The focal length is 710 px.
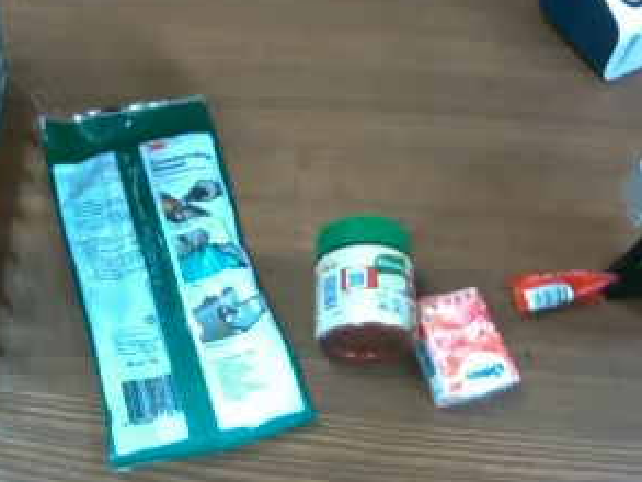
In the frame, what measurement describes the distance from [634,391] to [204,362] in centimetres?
30.8

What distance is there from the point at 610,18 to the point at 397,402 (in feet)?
1.254

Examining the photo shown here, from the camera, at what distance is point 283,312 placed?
0.524 metres

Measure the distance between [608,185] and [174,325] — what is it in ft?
1.258

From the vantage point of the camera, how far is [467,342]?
1.662 ft

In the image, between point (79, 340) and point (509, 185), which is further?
point (509, 185)

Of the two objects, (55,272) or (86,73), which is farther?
(86,73)

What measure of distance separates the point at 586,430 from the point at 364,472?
161mm

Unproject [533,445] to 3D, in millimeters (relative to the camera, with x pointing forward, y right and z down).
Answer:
(509, 143, 141)

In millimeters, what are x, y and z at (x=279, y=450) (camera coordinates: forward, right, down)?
(470, -28, 140)

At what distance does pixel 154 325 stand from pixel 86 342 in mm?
52

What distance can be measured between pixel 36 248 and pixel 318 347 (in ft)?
0.734

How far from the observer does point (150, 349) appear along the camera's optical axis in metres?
0.472

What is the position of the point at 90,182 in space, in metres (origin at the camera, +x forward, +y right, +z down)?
(0.535, -0.178, -0.046)

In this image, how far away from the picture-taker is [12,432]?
439 millimetres

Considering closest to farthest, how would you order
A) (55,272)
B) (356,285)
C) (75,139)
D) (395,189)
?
(356,285) → (55,272) → (75,139) → (395,189)

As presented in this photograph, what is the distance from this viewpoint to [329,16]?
27.20 inches

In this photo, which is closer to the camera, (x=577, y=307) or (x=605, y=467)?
(x=605, y=467)

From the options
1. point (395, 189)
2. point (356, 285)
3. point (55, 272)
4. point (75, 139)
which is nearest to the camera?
point (356, 285)

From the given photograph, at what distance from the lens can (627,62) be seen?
2.282ft

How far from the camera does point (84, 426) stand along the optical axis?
0.451 m

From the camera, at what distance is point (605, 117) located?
0.682 m

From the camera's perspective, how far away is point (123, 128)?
0.563m
